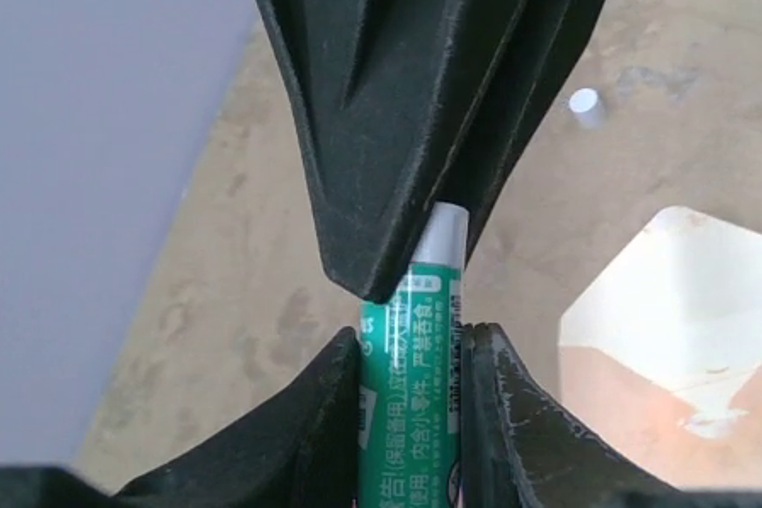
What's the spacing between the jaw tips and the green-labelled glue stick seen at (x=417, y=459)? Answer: approximately 3.3 centimetres
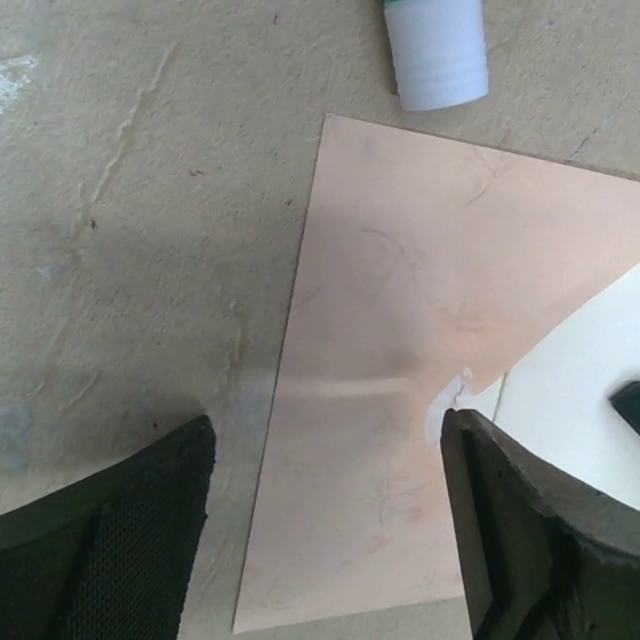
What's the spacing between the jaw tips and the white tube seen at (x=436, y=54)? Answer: approximately 8.9 centimetres
